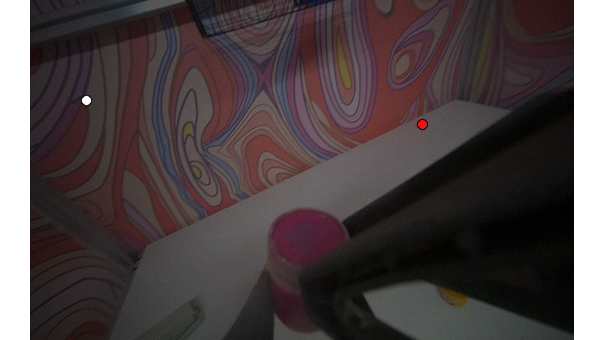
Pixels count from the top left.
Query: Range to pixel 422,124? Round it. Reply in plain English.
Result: The scene depth at pixel 422,124 is 63 cm.
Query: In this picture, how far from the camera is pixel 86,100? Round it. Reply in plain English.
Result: Looking through the camera, pixel 86,100 is about 38 cm away.
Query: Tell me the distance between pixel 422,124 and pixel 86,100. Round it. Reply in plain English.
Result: The real-world distance between pixel 422,124 and pixel 86,100 is approximately 87 cm.
